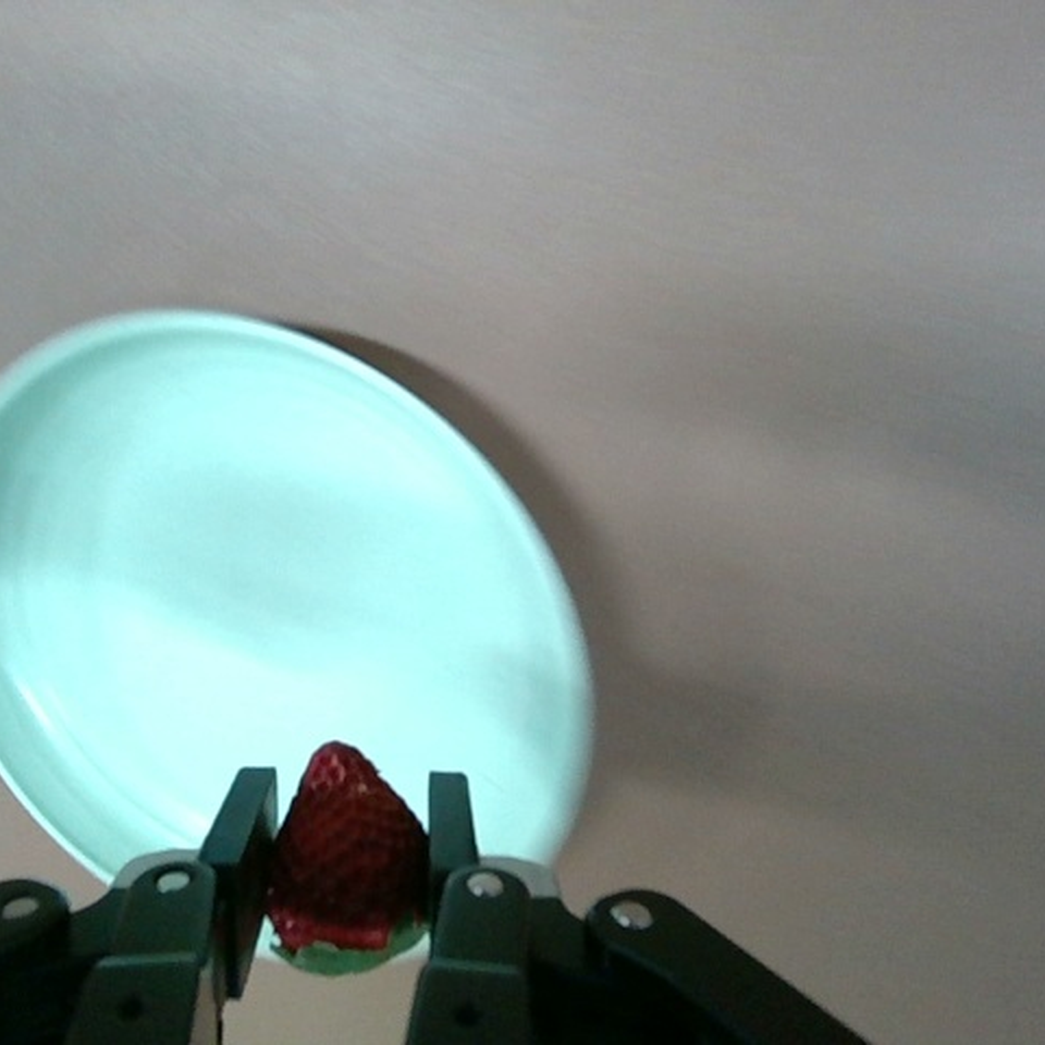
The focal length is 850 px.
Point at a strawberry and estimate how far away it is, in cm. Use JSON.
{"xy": [347, 856], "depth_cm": 13.7}
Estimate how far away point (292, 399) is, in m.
0.224
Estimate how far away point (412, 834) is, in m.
0.144
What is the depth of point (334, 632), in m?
0.247
